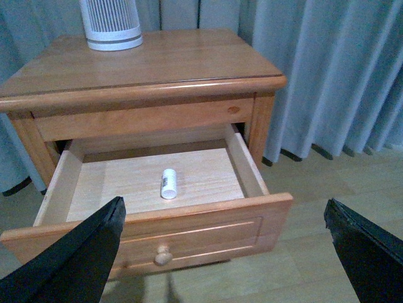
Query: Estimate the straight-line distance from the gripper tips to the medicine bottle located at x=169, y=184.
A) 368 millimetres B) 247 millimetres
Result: A) 368 millimetres
